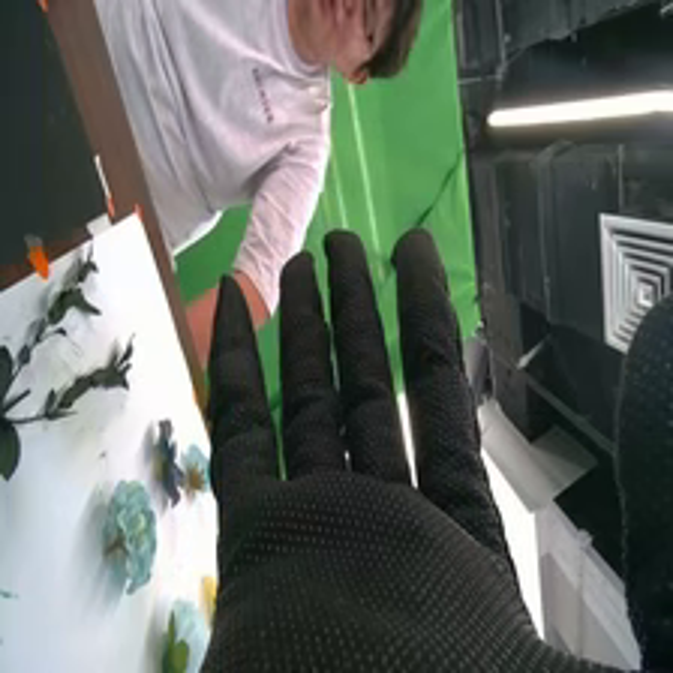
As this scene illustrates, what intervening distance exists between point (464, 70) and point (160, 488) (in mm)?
2457

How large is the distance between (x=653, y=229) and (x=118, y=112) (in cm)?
190.0

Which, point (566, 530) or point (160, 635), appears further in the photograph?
point (566, 530)

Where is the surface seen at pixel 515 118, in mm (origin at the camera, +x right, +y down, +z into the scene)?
(982, -678, 1889)

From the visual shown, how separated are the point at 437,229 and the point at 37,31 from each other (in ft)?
4.072

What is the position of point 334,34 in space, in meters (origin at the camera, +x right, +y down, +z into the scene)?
(-0.009, -0.310, 0.624)

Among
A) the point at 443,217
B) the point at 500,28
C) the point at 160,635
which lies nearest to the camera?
the point at 160,635

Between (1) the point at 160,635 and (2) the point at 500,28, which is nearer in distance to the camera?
(1) the point at 160,635

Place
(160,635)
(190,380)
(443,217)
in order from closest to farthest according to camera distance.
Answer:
(160,635) < (190,380) < (443,217)

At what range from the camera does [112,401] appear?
273mm

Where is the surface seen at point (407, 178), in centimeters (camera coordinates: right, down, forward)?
(25.8, -33.4, 129.9)

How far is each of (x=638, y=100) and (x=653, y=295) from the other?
494 mm

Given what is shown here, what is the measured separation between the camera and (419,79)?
1.244 metres

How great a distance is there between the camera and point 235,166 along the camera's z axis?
2.326ft

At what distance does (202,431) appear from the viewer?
45.2 centimetres

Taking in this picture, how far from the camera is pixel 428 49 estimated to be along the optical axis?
4.039 feet

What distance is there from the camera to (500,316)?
274.5 cm

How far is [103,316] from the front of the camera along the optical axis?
28.6 centimetres

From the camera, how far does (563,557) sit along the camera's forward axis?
92.03 inches

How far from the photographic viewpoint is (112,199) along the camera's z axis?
1.117 ft

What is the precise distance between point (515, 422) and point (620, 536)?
926mm

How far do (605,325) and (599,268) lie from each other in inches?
6.83

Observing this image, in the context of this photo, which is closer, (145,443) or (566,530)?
(145,443)
